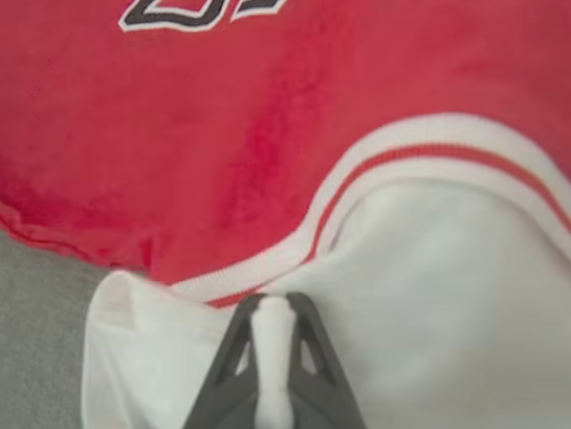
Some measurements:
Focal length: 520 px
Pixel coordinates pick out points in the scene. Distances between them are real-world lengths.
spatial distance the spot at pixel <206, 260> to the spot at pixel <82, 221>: 5.4 cm
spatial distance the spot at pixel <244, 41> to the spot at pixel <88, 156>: 6.6 cm
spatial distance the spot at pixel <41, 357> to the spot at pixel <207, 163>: 9.2 cm
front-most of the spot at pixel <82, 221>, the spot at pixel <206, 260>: the spot at pixel <206, 260>
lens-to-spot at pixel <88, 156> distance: 17.8 cm
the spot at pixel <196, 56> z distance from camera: 17.1 cm
